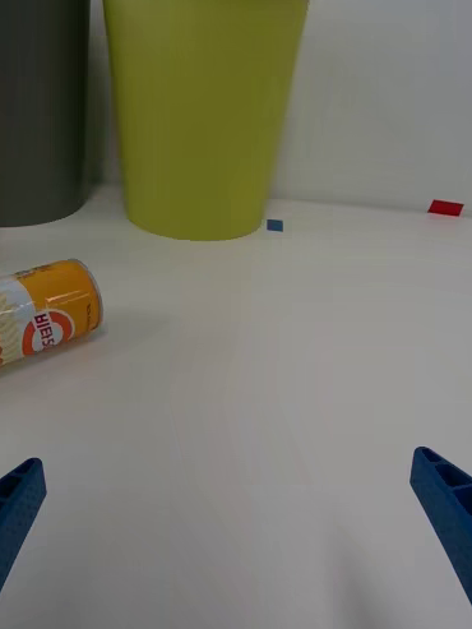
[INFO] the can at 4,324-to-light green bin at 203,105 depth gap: 6.2 in
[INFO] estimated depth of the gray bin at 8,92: 17.3 in
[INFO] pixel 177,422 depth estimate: 11.3 in
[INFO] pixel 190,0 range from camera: 15.7 in
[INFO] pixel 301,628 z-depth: 7.6 in
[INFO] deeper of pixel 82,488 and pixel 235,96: pixel 235,96
